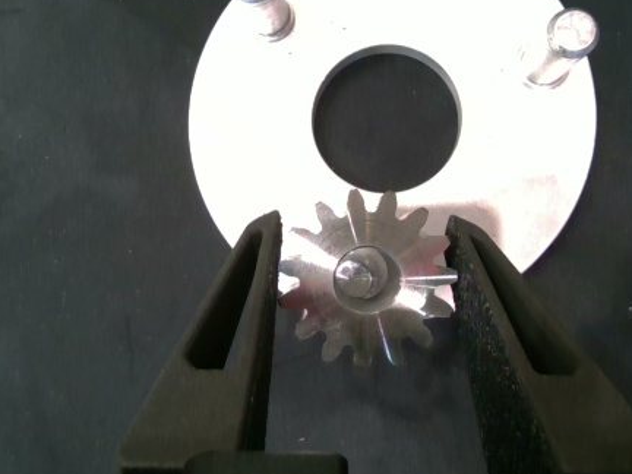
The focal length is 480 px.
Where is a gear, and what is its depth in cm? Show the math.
Pixel: (363, 266)
Edge pixels: (367, 212), (367, 365)
Span in pixels = 365 − 212 = 153 px
True span ≈ 3.6 cm
Depth = focal length × true span ÷ span in pixels = 480 × 3.6 ÷ 153 = 11.3 cm
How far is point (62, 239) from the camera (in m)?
0.18
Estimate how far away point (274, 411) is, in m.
0.17
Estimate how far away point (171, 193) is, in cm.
17.3
